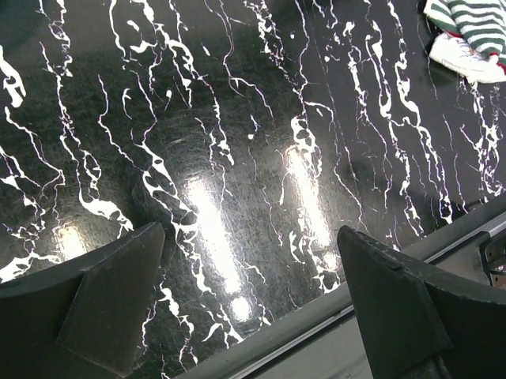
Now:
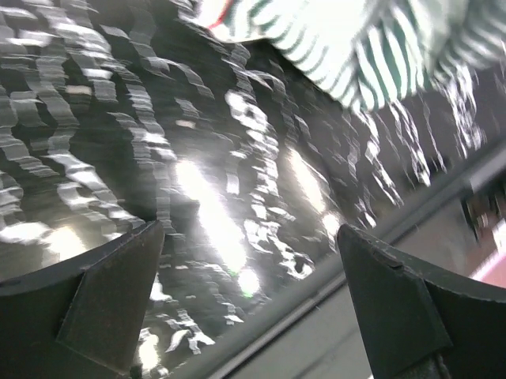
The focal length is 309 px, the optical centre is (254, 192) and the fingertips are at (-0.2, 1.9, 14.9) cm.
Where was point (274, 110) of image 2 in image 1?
[326, 138]
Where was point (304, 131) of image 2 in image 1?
[347, 159]
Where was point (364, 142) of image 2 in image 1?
[397, 175]
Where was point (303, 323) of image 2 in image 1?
[325, 335]
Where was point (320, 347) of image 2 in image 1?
[338, 363]
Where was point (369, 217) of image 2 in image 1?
[395, 246]
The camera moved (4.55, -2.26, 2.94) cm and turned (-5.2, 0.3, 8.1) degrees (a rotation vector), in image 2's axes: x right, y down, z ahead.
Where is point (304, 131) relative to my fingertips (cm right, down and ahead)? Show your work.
Match in image 1: (347, 159)
Lens distortion: small
Corrected for the turn = (347, 159) rotated by (5.2, -0.3, -8.1) degrees = (339, 118)
Disparity in x = 339 - 304 = 35 px
Pixels from centre = 339 - 254 = 85 px
Depth = (focal length × move right - pixels from centre × move ahead) / disparity = (309 × 4.55 - 85 × 2.94) / 35 = (1405.95 - 249.9) / 35 = 1156.05 / 35 = 33.0 cm
Right of the camera = (x - centre x) × depth / focal length = (304 - 254) × 33.0 / 309 = 5.3 cm
Down from the camera = (y - centre y) × depth / focal length = (131 - 192) × 33.0 / 309 = -6.5 cm
From the fingertips = (right, down, depth) - fingertips = (5.3, -6.5, 33.0) - (-0.2, 1.9, 14.9) = (5.5, -8.4, 18.1) cm
Would the fingertips close on that exact spot? no
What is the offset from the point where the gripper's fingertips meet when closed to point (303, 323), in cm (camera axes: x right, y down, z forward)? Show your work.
Match in image 1: (325, 335)
Lens distortion: small
Corrected for the turn = (325, 335) rotated by (5.2, -0.3, -8.1) degrees = (338, 291)
Disparity in x = 338 - 303 = 35 px
Pixels from centre = 338 - 254 = 84 px
Depth = (focal length × move right - pixels from centre × move ahead) / disparity = (309 × 4.55 - 84 × 2.94) / 35 = (1405.95 - 246.96) / 35 = 1158.99 / 35 = 33.1 cm
Right of the camera = (x - centre x) × depth / focal length = (303 - 254) × 33.1 / 309 = 5.2 cm
Down from the camera = (y - centre y) × depth / focal length = (323 - 192) × 33.1 / 309 = 14.0 cm
From the fingertips = (right, down, depth) - fingertips = (5.2, 14.0, 33.1) - (-0.2, 1.9, 14.9) = (5.4, 12.1, 18.2) cm
Would the fingertips close on that exact spot? no
